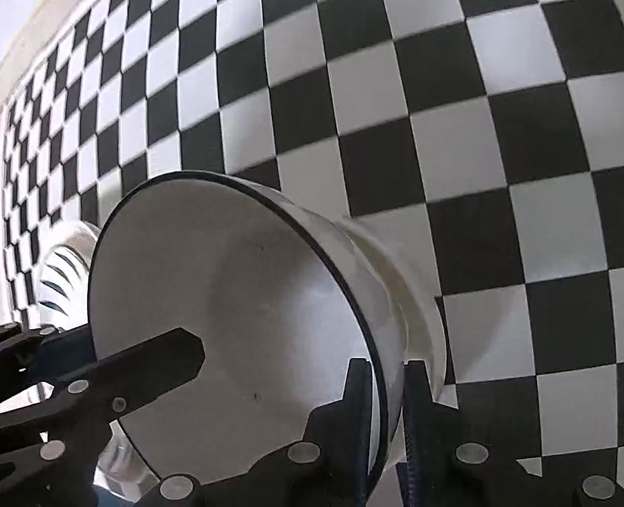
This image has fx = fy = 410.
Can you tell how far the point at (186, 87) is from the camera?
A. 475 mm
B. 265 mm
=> B. 265 mm
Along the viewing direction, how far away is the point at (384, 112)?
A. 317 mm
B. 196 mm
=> B. 196 mm
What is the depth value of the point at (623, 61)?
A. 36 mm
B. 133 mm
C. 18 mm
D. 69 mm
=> B. 133 mm
